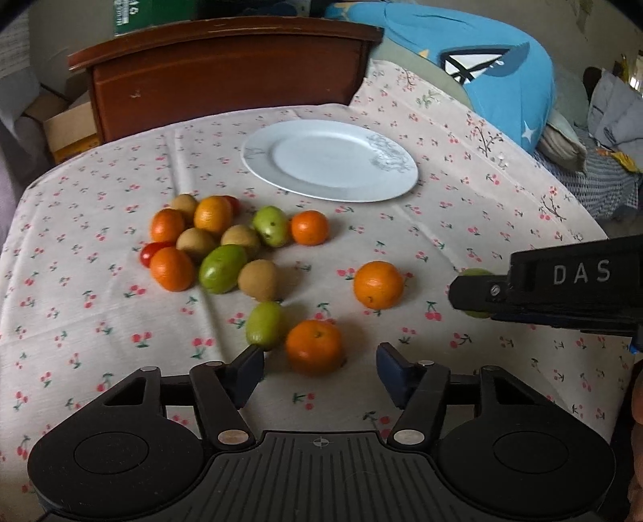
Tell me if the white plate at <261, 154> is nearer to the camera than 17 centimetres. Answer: nope
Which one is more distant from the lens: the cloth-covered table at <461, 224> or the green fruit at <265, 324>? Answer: the cloth-covered table
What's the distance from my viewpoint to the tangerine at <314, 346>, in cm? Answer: 15.2 centimetres
